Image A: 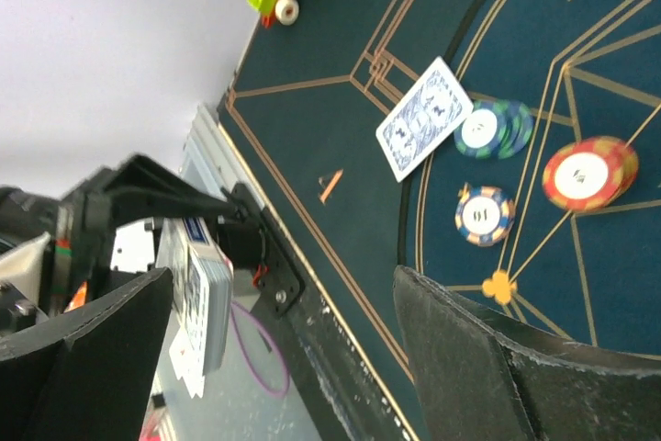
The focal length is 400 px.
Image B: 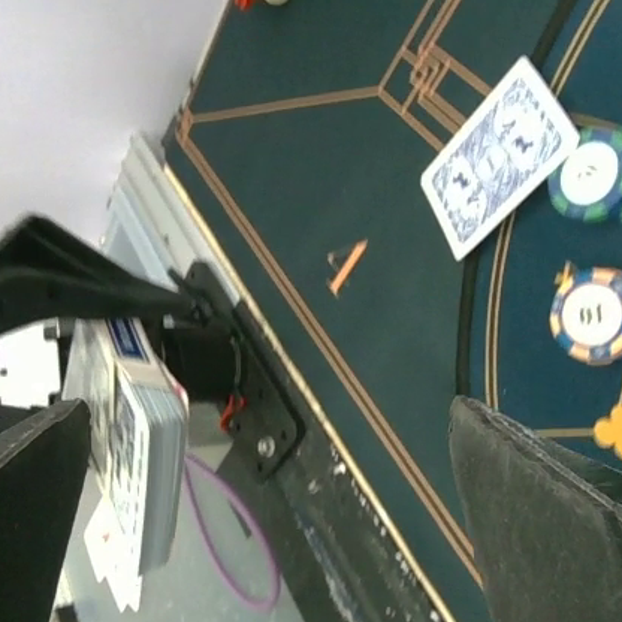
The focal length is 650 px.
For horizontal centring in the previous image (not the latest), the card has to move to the left.
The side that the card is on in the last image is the right.
